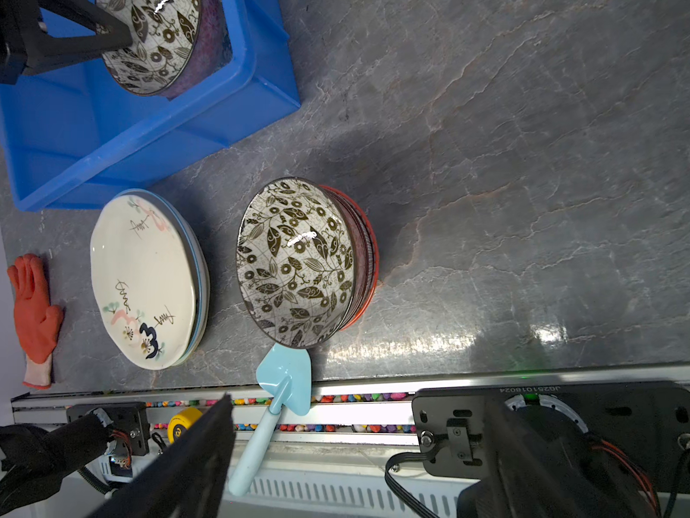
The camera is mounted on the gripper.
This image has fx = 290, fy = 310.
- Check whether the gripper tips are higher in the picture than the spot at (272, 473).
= Yes.
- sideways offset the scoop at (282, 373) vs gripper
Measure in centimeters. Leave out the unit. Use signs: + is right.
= -8.0
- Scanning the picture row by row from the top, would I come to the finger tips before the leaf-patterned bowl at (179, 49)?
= No.
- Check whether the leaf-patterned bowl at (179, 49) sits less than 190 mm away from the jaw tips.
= No.
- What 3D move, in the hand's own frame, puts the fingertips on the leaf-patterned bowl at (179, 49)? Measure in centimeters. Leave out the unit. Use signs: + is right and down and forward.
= [-14.9, -11.9, 23.4]
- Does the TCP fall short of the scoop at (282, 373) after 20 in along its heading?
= No.
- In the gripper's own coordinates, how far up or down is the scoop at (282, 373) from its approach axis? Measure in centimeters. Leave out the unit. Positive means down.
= 17.2
